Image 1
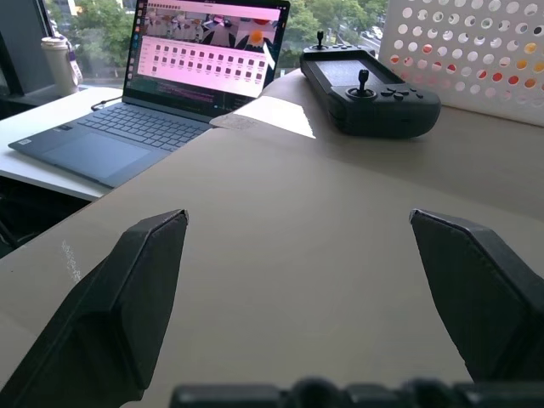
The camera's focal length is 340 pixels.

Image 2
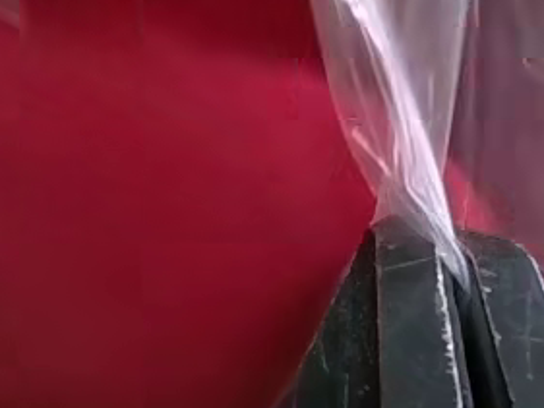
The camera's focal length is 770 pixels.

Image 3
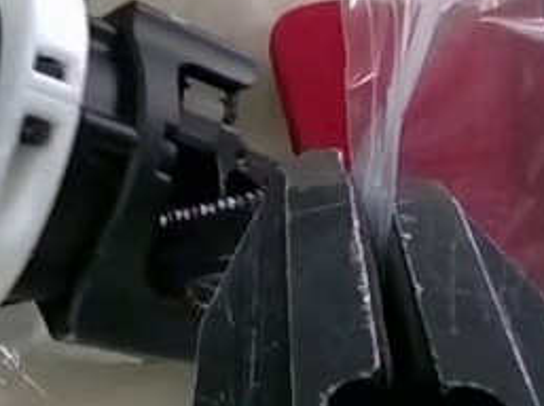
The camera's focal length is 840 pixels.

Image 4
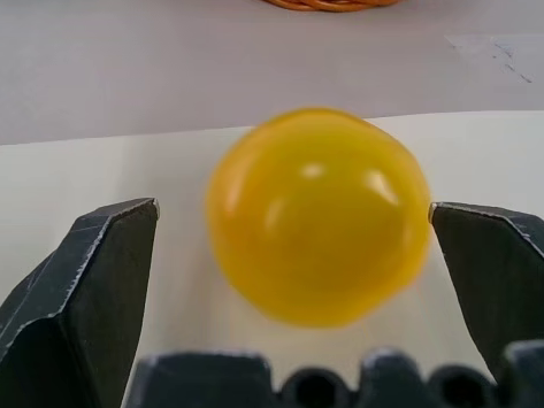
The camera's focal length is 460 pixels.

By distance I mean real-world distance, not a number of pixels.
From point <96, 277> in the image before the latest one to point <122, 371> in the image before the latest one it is 5.3 cm.
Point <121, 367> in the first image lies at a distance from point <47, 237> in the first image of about 14.4 cm.
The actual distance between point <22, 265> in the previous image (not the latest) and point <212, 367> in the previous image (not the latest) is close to 6.9 cm.
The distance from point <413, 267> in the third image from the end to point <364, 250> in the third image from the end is 0.8 cm.
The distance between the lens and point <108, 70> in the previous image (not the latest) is 14.1 cm.
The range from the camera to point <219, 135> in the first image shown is 28.9 cm.
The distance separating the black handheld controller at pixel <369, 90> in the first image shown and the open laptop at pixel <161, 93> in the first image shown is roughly 45.7 cm.
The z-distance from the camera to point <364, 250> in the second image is 8.1 cm.
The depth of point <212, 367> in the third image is 6.9 cm.
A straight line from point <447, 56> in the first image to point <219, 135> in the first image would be 23.5 cm long.
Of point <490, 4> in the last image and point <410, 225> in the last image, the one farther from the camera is point <490, 4> in the last image.
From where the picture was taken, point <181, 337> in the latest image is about 10.9 cm away.
